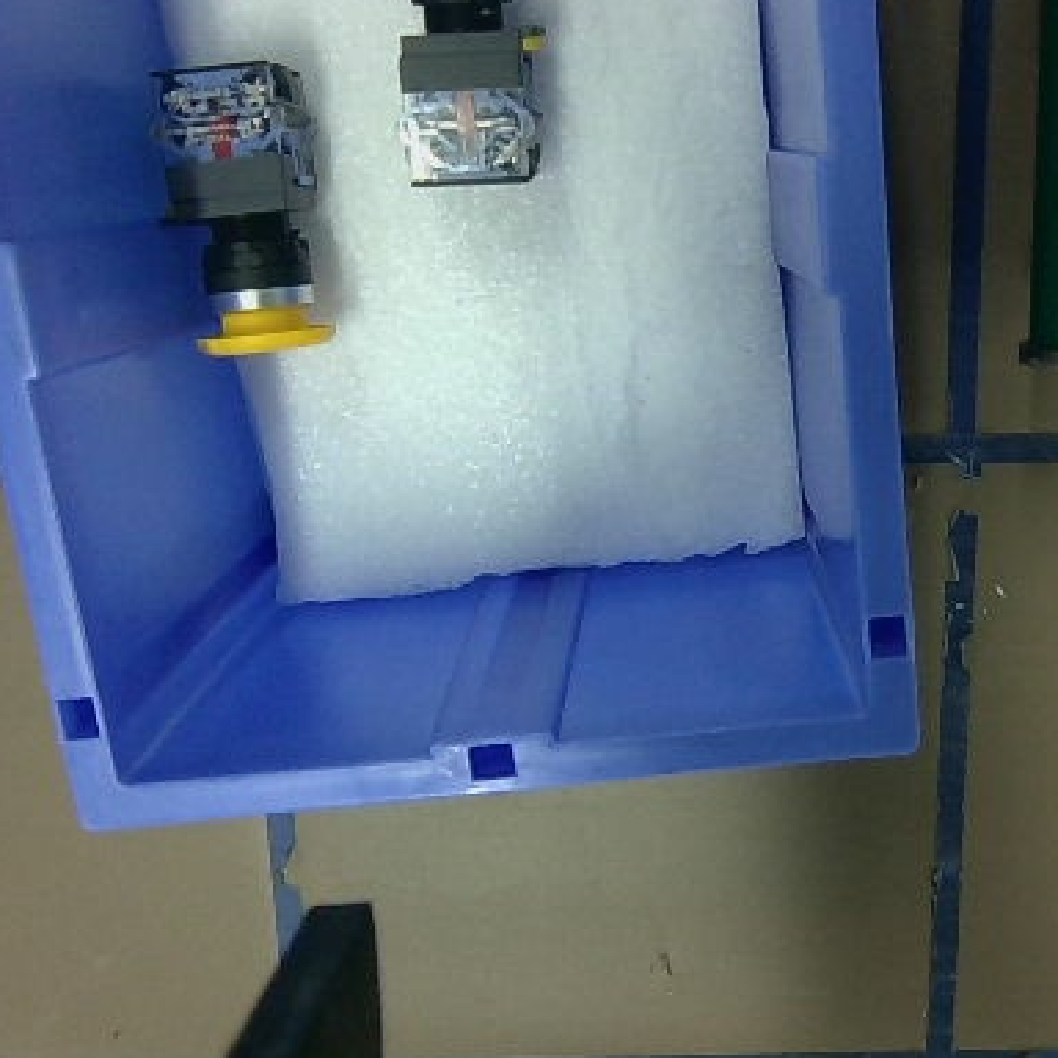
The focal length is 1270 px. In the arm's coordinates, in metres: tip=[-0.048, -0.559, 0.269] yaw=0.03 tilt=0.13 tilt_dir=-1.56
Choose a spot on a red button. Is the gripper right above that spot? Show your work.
Red button: at (461, 37)
Going straight down, the gripper lands at: (698, 471)
Error right in the picture ≈ -0.064 m
Error up in the picture ≈ 0.127 m
Picture right, in the arm's axes = (cos(yaw), sin(yaw)) = (cos(0.03), sin(0.03)) = (1.000, 0.030)
Picture up, in the arm's axes = (-sin(yaw), cos(yaw)) = (-0.030, 1.000)
Move = error right × picture right + error up × picture up = -0.064 × (1.000, 0.030) + 0.127 × (-0.030, 1.000) = (-0.068, 0.125) m
Goal = tip + move = (-0.048, -0.559) + (-0.068, 0.125) = (-0.116, -0.434) m
Distance to move = √((-0.068)² + 0.125²) = 0.142 m
Lined up (within 0.02 m)? 0.142 ≥ 0.02, so no
